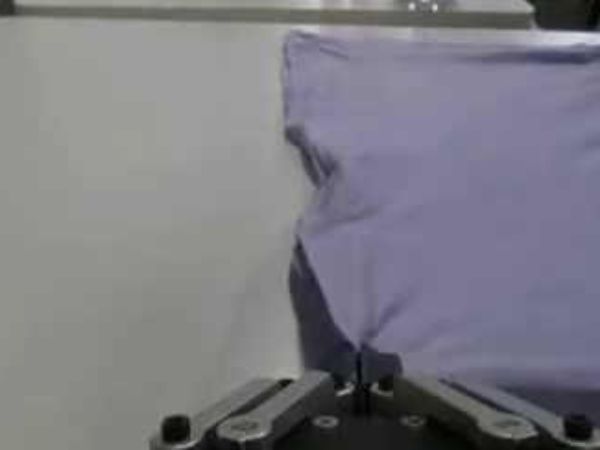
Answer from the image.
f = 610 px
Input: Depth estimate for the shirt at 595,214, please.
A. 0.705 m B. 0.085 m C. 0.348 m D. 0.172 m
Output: C.
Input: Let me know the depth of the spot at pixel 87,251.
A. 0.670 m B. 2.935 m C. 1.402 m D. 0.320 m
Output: D.
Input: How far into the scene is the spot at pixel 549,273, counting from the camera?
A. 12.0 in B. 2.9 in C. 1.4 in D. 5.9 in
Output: A.
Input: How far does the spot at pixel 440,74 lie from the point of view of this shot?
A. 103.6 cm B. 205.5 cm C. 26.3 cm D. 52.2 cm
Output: D.
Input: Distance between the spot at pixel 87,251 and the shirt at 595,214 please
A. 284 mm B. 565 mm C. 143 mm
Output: A.
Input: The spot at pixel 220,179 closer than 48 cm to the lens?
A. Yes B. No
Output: A.
